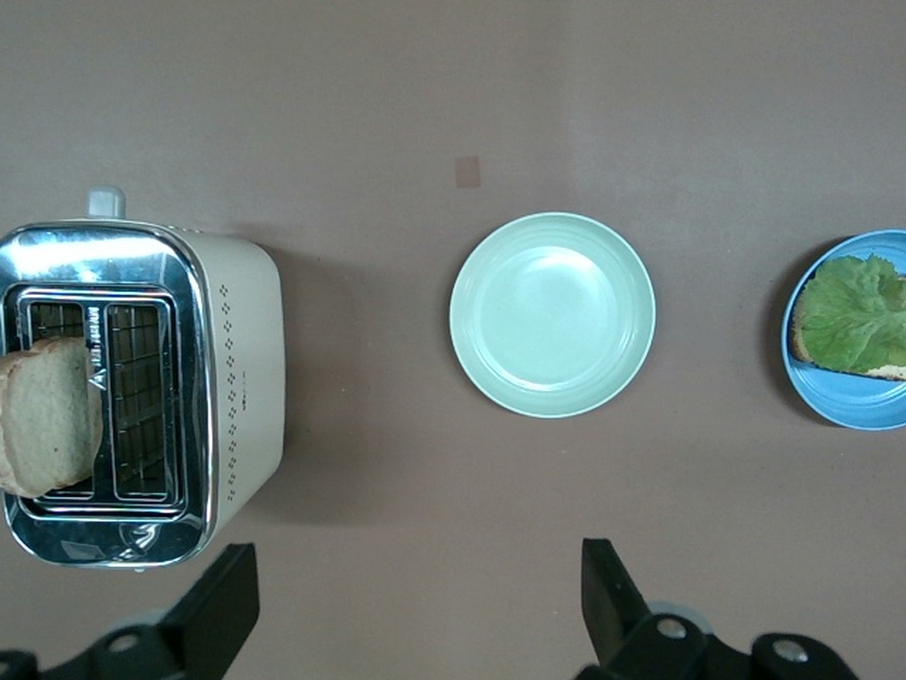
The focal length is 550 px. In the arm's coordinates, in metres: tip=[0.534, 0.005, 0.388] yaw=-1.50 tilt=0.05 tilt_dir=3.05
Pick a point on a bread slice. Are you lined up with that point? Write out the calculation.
Bread slice: pixel (51, 425)
Where the gripper would land: (450, 352)
Error right in the image ≈ -0.265 m
Error up in the image ≈ -0.014 m
Image right, in the arm's axes = (cos(yaw), sin(yaw)) = (cos(-1.50), sin(-1.50)) = (0.071, -0.997)
Image up, in the arm's axes = (-sin(yaw), cos(yaw)) = (0.997, 0.071)
Move = error right × image right + error up × image up = -0.265 × (0.071, -0.997) + (-0.014) × (0.997, 0.071) = (-0.033, 0.263) m
Goal = tip + move = (0.534, 0.005) + (-0.033, 0.263) = (0.501, 0.268) m
Distance to move = √((-0.033)² + 0.263²) = 0.265 m
Lined up (within 0.02 m)? 0.265 ≥ 0.02, so no
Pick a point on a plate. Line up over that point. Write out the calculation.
Plate: pixel (552, 303)
Where the gripper would land: (450, 352)
Error right in the image ≈ 0.103 m
Error up in the image ≈ 0.049 m
Image right, in the arm's axes = (cos(yaw), sin(yaw)) = (cos(-1.50), sin(-1.50)) = (0.071, -0.997)
Image up, in the arm's axes = (-sin(yaw), cos(yaw)) = (0.997, 0.071)
Move = error right × image right + error up × image up = 0.103 × (0.071, -0.997) + 0.049 × (0.997, 0.071) = (0.056, -0.099) m
Goal = tip + move = (0.534, 0.005) + (0.056, -0.099) = (0.590, -0.094) m
Distance to move = √(0.056² + (-0.099)²) = 0.114 m
Already lined up (within 0.02 m)? 0.114 ≥ 0.02, so no
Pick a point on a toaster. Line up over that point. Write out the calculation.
Toaster: pixel (174, 308)
Where the gripper would land: (450, 352)
Error right in the image ≈ -0.183 m
Error up in the image ≈ 0.062 m
Image right, in the arm's axes = (cos(yaw), sin(yaw)) = (cos(-1.50), sin(-1.50)) = (0.071, -0.997)
Image up, in the arm's axes = (-sin(yaw), cos(yaw)) = (0.997, 0.071)
Move = error right × image right + error up × image up = -0.183 × (0.071, -0.997) + 0.062 × (0.997, 0.071) = (0.049, 0.187) m
Goal = tip + move = (0.534, 0.005) + (0.049, 0.187) = (0.583, 0.192) m
Distance to move = √(0.049² + 0.187²) = 0.193 m
Already lined up (within 0.02 m)? 0.193 ≥ 0.02, so no
